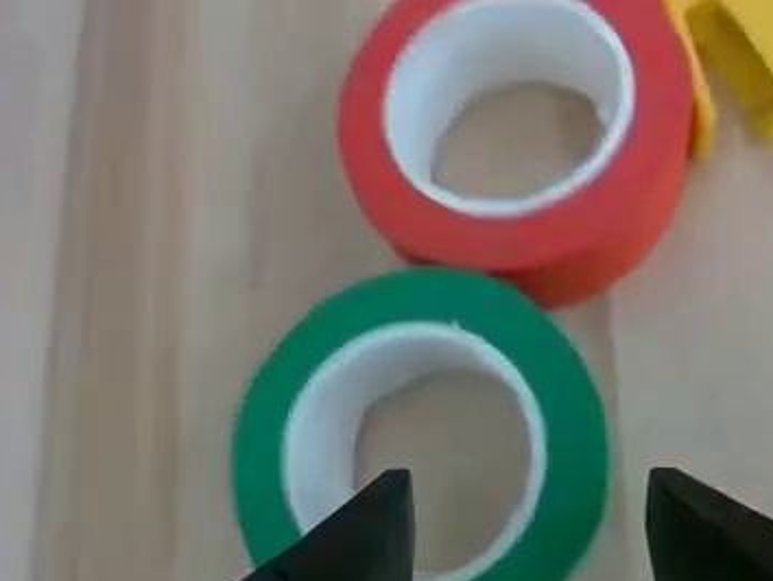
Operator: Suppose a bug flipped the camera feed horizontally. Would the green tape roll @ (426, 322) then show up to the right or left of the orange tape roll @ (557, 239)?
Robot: Right
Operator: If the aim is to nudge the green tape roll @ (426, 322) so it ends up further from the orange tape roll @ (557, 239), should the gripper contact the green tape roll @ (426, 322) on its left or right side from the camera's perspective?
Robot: Right
